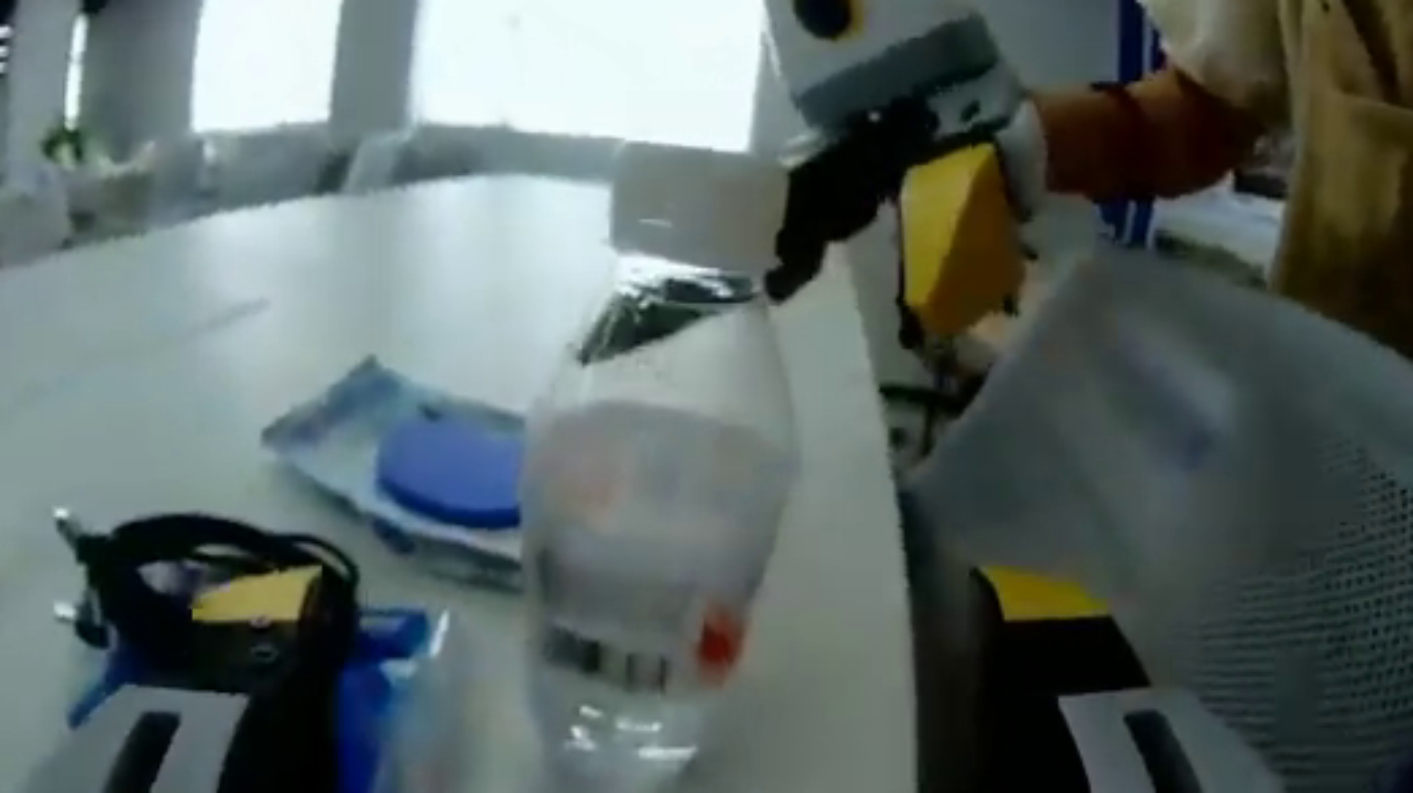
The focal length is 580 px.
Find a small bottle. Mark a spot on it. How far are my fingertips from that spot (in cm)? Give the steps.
Where the fingertips would meet: at (637, 555), depth ≈ 12.4 cm
Small bottle: at (664, 456), depth ≈ 9.3 cm
Forward = object depth - fingertip depth = 9.3 - 12.4 = -3.1 cm
Right of the fingertips ≈ 0.5 cm
Down from the fingertips ≈ -3.0 cm
Distance = √(forward² + right² + down²) = √((-3.1)² + 0.5² + (-3.0)²) = 4.3 cm
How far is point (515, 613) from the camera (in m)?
0.20
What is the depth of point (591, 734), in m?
0.12
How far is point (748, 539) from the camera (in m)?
0.10
